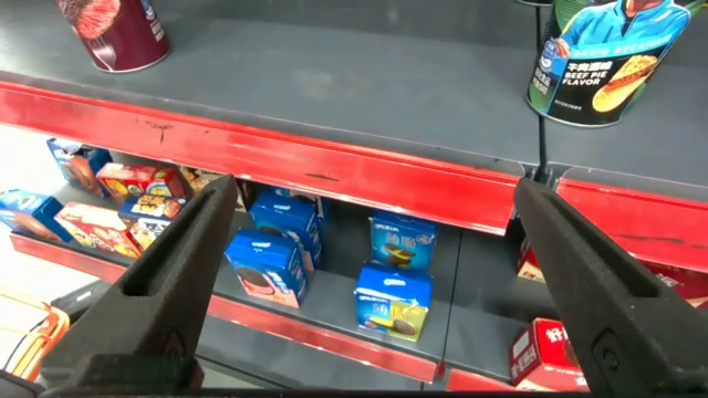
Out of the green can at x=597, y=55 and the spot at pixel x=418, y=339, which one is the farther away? the spot at pixel x=418, y=339
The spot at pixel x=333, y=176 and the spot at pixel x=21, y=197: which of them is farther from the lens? the spot at pixel x=21, y=197
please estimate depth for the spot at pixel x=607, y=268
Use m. 0.084 m
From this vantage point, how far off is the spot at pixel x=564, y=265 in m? 0.093 m
